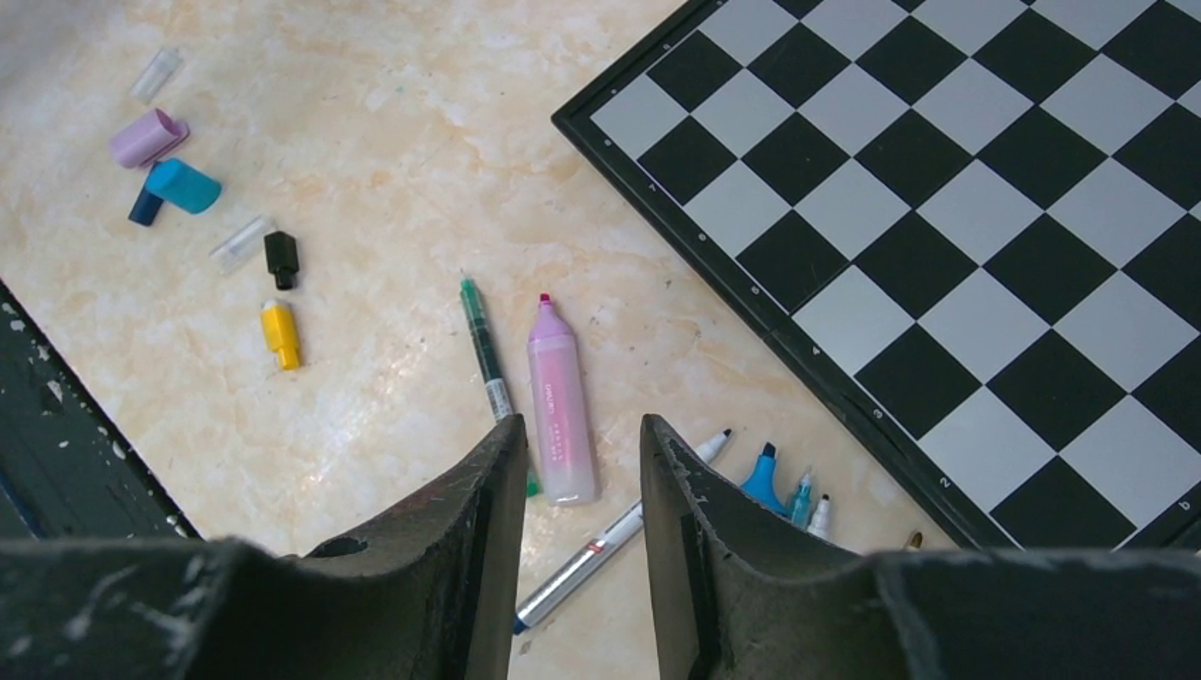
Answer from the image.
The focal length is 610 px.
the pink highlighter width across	2.3cm
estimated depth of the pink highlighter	28.4cm
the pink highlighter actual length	10.2cm
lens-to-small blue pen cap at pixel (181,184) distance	35.7cm
